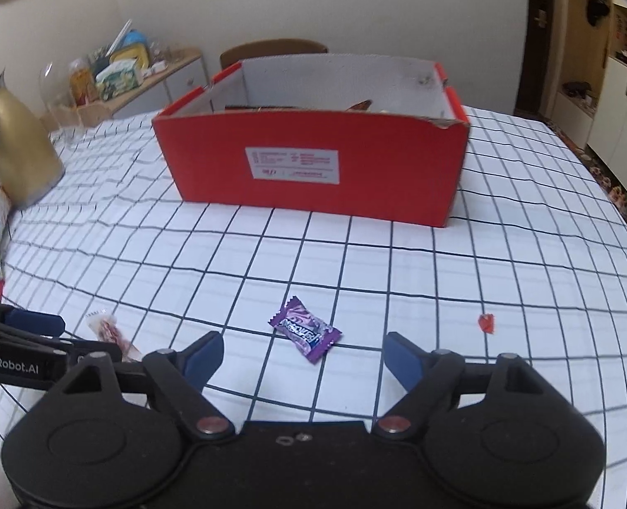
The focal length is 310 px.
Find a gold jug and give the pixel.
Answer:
(20, 148)

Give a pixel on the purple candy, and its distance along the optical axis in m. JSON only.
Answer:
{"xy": [304, 328], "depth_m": 0.198}

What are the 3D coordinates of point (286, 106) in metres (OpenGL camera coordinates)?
(-0.038, 0.215, -0.411)

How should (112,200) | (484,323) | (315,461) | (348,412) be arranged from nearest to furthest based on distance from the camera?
(315,461), (348,412), (484,323), (112,200)

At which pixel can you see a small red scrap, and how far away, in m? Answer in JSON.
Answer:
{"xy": [486, 323], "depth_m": 0.196}

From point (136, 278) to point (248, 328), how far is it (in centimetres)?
12.8

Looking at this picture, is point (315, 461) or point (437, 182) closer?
point (315, 461)

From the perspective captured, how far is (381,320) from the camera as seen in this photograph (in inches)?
8.18

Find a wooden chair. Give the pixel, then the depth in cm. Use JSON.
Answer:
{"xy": [270, 51], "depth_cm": 94.1}

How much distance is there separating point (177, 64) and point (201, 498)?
47.89 inches

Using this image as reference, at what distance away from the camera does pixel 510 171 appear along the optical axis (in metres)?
0.321

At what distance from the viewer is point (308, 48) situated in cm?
87.3

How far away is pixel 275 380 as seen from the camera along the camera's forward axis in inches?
7.26

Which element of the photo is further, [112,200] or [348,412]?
[112,200]

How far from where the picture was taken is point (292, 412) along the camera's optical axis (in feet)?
0.556

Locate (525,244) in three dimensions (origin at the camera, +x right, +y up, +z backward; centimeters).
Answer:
(20.1, 1.2, -24.2)

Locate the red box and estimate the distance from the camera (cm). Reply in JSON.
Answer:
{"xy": [312, 165], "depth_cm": 24.4}

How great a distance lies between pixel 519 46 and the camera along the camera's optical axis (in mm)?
763

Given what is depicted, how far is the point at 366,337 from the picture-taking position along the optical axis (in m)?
0.200

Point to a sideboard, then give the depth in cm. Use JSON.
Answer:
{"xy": [146, 102], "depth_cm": 73.3}

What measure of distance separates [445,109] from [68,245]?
0.447 m

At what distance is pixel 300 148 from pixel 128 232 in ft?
0.701

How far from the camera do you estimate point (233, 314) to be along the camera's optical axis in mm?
220
